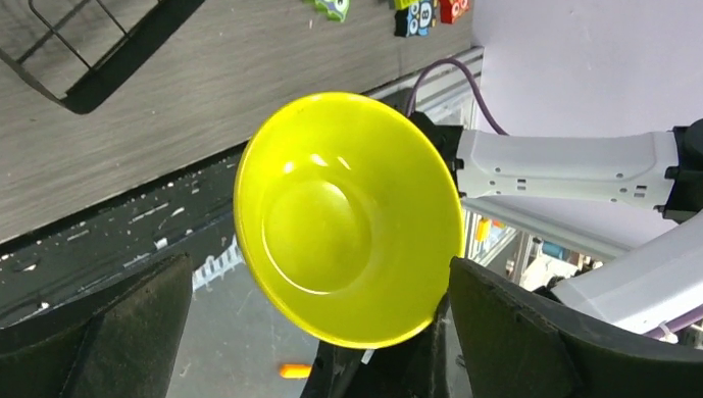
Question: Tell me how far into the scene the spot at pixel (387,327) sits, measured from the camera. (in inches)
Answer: roughly 7.5in

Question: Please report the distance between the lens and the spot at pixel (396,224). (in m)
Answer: roughly 0.231m

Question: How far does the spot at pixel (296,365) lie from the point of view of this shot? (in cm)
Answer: roughly 65.0cm

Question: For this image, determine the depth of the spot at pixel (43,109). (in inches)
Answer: roughly 11.9in

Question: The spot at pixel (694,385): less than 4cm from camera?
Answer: no

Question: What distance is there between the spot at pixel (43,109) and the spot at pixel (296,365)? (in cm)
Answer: roughly 48.9cm

